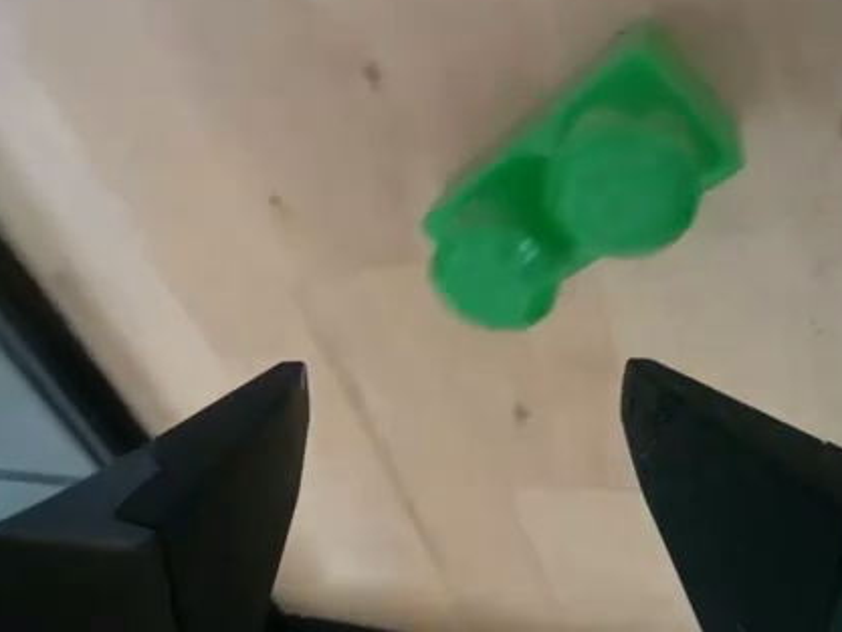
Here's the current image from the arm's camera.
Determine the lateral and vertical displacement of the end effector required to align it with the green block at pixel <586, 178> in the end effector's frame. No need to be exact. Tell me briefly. Go 2 cm right and 3 cm up.
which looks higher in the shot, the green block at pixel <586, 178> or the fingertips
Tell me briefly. In the shot, the green block at pixel <586, 178> appears higher than the fingertips.
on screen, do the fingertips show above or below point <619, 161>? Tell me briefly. The fingertips appear below point <619, 161> in the photo.
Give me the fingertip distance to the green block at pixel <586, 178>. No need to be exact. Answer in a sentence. The fingertips are 4 cm from the green block at pixel <586, 178>.
